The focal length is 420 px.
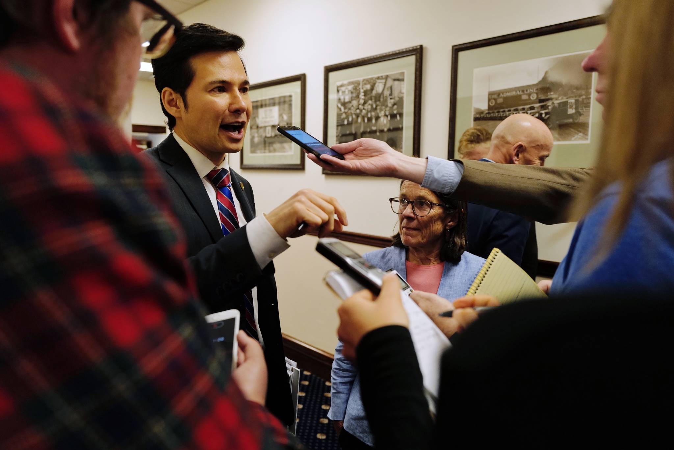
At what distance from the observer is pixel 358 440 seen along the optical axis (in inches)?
73.2

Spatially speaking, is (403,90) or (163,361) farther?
(403,90)

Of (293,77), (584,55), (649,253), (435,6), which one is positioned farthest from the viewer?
(293,77)

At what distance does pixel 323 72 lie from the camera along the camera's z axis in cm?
353

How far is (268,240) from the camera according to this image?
3.85 ft

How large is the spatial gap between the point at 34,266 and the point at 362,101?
304 centimetres

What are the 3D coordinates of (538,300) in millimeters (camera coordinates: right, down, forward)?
(197, 74, 412)

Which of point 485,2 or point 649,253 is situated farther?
point 485,2

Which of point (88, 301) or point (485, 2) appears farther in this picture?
point (485, 2)

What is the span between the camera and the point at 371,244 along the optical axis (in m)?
3.29

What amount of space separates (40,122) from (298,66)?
3577 millimetres

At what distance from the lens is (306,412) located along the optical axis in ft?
10.3

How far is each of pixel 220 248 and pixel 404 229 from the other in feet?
4.15

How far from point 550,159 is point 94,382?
2.52 metres

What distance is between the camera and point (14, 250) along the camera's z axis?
385 mm

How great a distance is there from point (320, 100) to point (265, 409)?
3.22m

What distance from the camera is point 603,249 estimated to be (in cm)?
58

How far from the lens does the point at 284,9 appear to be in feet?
12.5

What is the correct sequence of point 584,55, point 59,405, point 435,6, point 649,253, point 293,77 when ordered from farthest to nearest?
point 293,77 > point 435,6 > point 584,55 > point 649,253 > point 59,405

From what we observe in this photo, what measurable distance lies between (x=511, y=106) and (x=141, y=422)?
2573mm

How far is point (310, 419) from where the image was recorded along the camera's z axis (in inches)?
120

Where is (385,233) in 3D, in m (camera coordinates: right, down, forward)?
(0.37, 0.07, 3.20)

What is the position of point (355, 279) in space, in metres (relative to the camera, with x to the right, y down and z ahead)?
(0.04, 0.11, 0.81)
